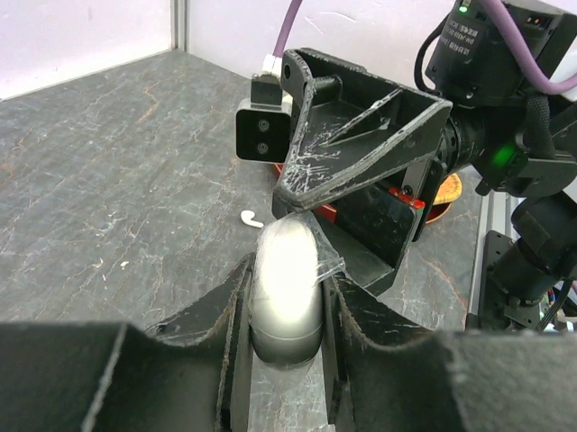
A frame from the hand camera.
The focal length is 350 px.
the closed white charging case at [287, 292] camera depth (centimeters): 11.4
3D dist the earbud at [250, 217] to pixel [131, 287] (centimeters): 16.0
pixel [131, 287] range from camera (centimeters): 34.6
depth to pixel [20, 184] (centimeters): 41.0
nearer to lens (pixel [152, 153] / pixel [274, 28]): pixel [152, 153]
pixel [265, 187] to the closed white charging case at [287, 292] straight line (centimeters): 39.4
